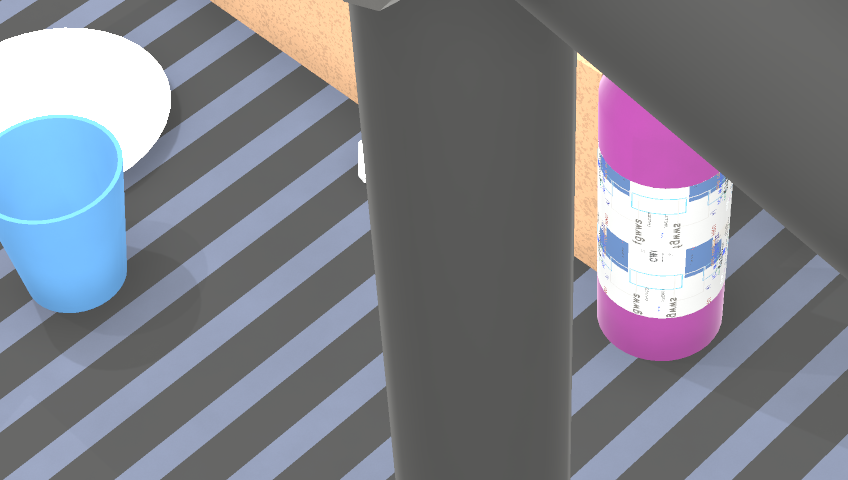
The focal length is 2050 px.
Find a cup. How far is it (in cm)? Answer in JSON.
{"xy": [56, 186], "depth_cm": 128.4}
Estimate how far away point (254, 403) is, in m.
1.218
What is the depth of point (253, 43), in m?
1.430
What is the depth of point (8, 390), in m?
1.236
